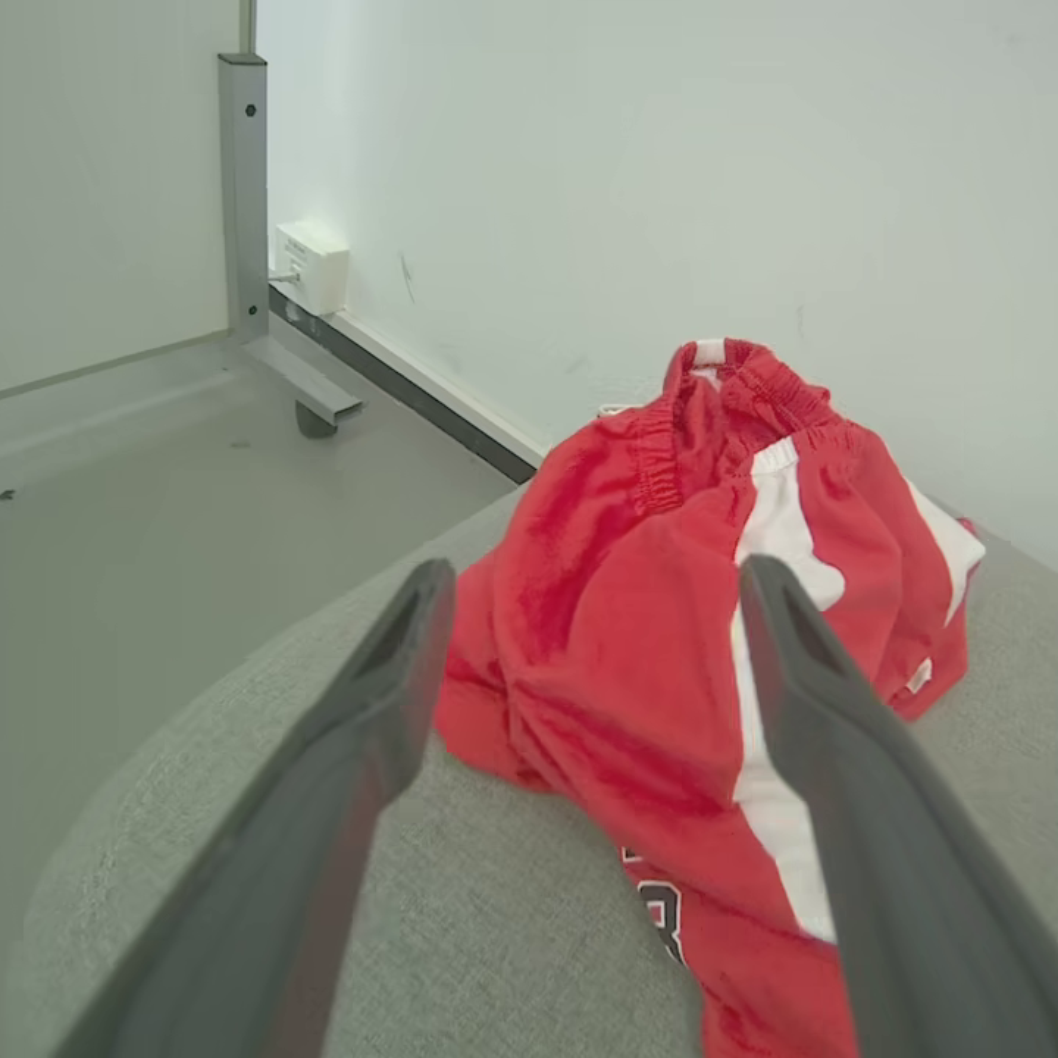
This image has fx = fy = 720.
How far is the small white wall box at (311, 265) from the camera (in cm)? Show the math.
Actual span ≈ 11.2 cm
Endpoints: (309, 312), (313, 222)
Span in pixels = √((313 - 309)² + (312 - 222)²) = 90 px
Depth = focal length · actual span / span in pixels = 720 · 11.2 / 90 = 89.6 cm
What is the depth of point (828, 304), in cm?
61.9
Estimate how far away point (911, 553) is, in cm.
28.0
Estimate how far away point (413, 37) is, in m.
0.721
